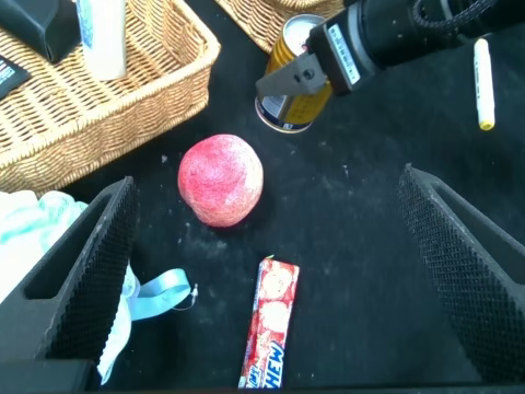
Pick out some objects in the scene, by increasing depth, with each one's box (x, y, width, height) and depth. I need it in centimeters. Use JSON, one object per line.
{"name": "pink round fruit", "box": [178, 135, 86, 93], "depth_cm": 25.0}
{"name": "red candy packet", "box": [238, 257, 62, 132], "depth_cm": 27.1}
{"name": "white plastic bottle", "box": [77, 0, 49, 80], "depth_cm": 27.5}
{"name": "yellow beverage can", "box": [255, 14, 76, 120], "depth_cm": 33.5}
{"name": "white marker pen", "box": [474, 38, 21, 93], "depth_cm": 44.1}

